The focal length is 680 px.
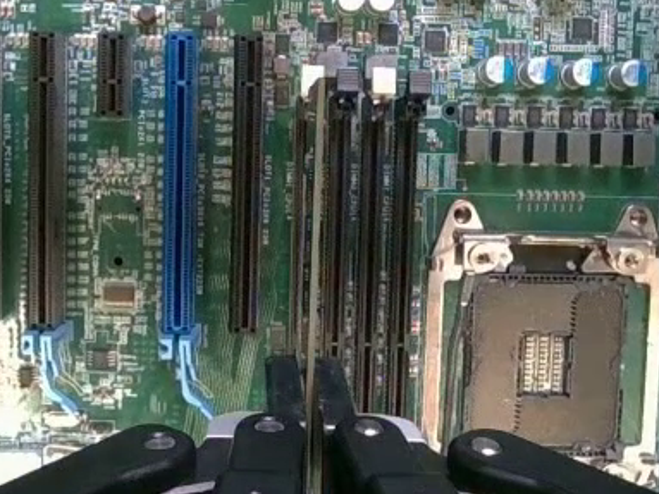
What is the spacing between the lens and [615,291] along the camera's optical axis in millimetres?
226

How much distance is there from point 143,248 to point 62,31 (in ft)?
0.23

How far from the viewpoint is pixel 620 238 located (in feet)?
0.72

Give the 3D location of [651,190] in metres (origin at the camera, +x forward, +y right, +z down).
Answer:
(0.225, 0.100, -0.018)

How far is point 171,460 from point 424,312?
131 mm

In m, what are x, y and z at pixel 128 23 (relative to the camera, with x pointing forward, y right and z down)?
(0.196, -0.061, -0.068)

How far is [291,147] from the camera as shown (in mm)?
207

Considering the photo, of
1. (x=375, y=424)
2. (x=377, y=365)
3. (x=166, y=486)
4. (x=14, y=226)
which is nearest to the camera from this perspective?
(x=166, y=486)

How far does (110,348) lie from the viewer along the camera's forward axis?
0.683ft

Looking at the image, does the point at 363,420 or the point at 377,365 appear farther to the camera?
the point at 377,365

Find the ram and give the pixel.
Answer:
[315, 236]

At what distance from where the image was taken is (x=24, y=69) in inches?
7.61

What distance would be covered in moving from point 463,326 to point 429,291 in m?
0.02

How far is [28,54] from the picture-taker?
0.19 meters

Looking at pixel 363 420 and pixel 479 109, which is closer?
pixel 363 420

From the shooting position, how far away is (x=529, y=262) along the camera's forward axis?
22.2 centimetres

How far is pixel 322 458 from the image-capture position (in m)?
0.13

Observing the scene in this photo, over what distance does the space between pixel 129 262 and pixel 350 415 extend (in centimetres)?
10.6
